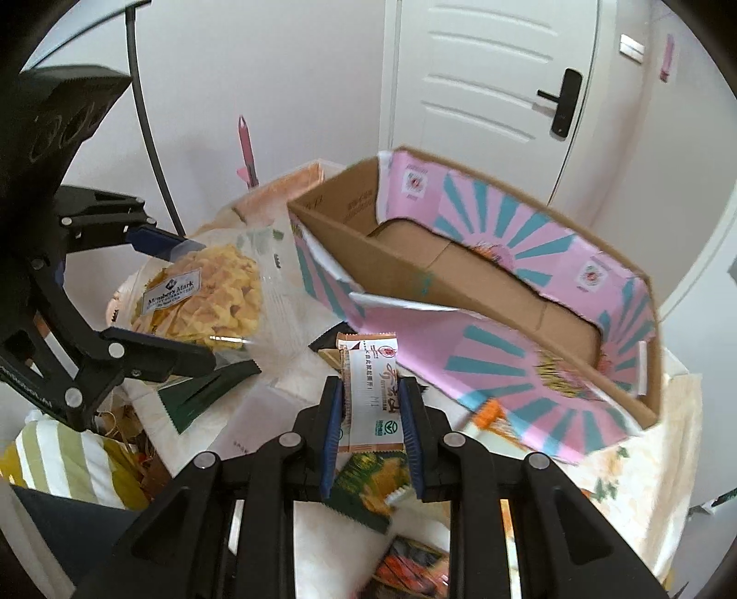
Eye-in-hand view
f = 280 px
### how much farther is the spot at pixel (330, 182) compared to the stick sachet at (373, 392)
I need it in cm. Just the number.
11.5

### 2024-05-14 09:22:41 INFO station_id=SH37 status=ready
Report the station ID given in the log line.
The ID is SH37.

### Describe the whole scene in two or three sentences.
A black robot gripper is over a cluttered table covered with a light cloth, with small packets and a clear bag of yellowish snacks around it. An open cardboard box with pink and teal sunburst patterns sits behind them. In the background are pale walls and a white door with a black handle.

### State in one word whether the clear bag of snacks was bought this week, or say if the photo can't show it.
Unknown

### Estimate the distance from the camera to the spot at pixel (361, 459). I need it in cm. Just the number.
17.1

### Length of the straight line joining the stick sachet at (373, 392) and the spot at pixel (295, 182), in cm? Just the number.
37.9

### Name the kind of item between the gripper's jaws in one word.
Packet

